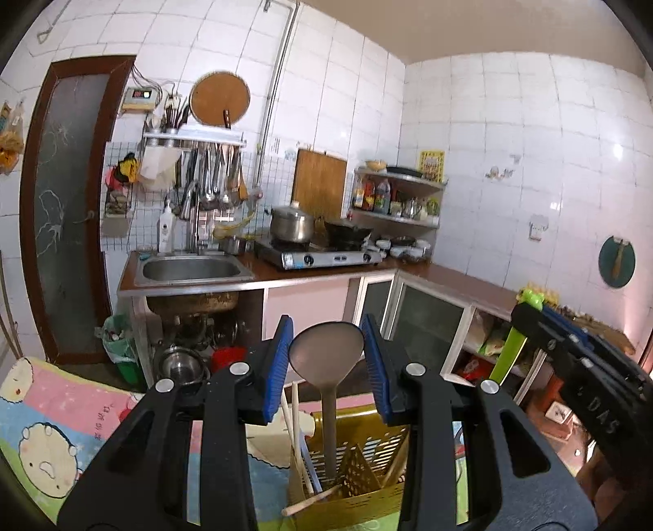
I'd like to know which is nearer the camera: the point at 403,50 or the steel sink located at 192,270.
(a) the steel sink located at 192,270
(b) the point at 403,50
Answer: (a) the steel sink located at 192,270
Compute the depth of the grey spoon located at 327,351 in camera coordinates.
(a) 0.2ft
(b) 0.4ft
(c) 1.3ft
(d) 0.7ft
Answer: (b) 0.4ft
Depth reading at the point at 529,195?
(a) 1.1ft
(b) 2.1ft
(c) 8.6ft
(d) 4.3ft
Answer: (d) 4.3ft
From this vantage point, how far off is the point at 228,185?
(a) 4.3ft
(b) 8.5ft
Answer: (a) 4.3ft
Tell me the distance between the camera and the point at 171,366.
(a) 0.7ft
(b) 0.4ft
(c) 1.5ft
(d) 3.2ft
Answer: (d) 3.2ft
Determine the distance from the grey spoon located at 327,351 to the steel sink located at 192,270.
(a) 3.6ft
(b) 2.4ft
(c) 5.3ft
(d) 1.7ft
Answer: (a) 3.6ft
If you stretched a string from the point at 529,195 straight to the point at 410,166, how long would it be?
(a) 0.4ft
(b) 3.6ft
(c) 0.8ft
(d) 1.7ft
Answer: (b) 3.6ft
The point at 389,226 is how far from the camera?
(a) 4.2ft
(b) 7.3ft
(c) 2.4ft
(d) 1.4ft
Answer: (b) 7.3ft
